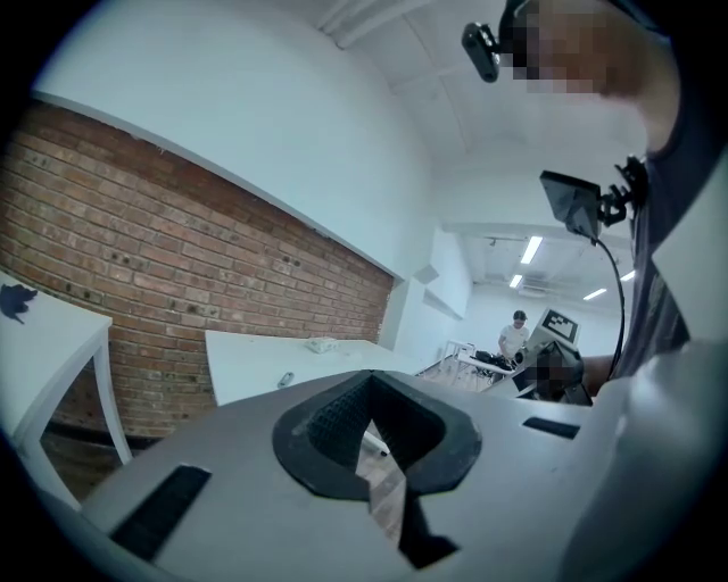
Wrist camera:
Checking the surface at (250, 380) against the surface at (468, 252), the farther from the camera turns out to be the surface at (468, 252).
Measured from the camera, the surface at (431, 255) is 5 feet away.
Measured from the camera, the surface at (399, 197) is 5 feet away.
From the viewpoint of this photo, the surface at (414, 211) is 5 feet away.
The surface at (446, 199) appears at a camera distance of 5 feet.
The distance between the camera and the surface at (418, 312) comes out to 6 feet.
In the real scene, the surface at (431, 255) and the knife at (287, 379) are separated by 5 feet, point to point.
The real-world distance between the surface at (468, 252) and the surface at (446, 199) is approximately 9 feet.
